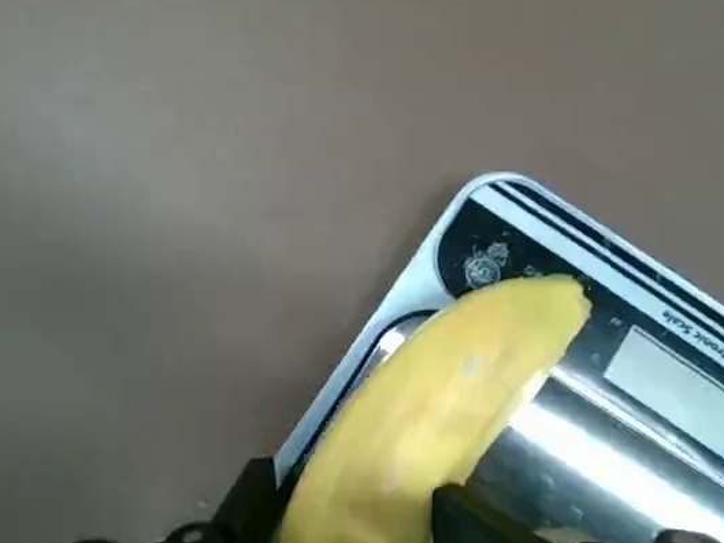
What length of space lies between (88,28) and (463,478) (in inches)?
8.42

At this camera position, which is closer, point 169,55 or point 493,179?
point 493,179

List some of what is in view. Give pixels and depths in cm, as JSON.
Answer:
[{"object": "banana", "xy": [431, 427], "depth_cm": 12.8}, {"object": "scale", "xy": [667, 374], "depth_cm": 16.9}]

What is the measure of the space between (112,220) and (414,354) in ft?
0.422

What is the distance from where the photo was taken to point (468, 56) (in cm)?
21.1

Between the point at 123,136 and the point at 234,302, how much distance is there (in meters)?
0.077

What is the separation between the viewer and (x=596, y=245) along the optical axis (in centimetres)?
17.8

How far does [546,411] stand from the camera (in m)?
0.164

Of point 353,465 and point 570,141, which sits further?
point 570,141

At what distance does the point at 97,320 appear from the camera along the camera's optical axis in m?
0.192

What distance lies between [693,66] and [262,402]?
8.44 inches

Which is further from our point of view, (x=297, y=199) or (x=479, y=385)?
(x=297, y=199)

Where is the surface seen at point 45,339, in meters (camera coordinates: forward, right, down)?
(0.191, -0.111, 0.024)

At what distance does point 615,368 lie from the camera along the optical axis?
170mm

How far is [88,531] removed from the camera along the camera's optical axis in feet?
0.585

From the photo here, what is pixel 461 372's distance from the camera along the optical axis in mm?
130

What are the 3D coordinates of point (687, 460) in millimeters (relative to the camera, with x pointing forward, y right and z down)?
(164, 107, 62)

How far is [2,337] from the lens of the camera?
192mm
